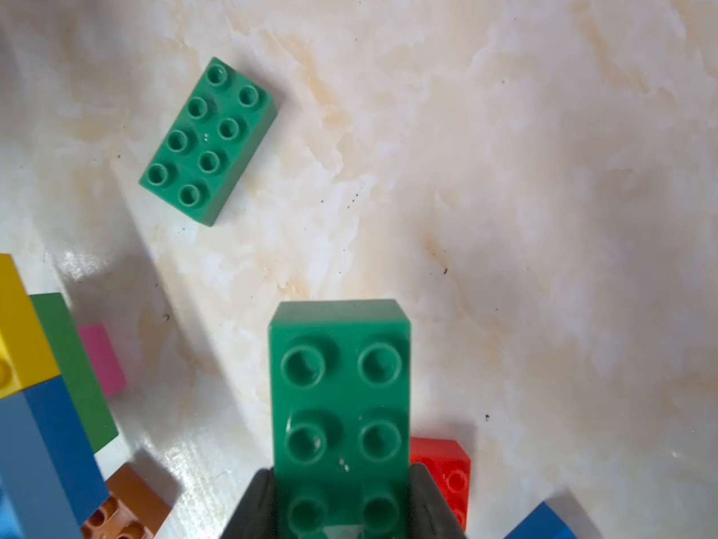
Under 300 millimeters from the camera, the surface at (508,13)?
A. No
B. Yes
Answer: B
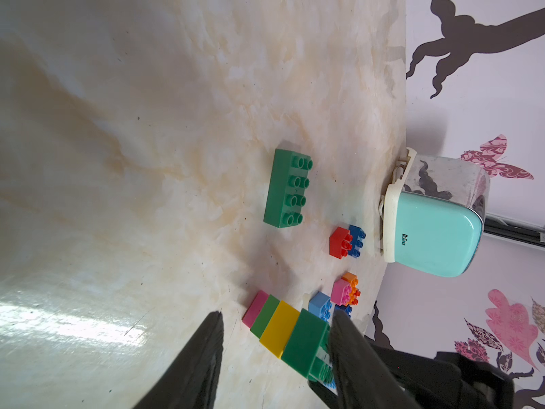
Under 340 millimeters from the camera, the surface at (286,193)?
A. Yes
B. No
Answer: A
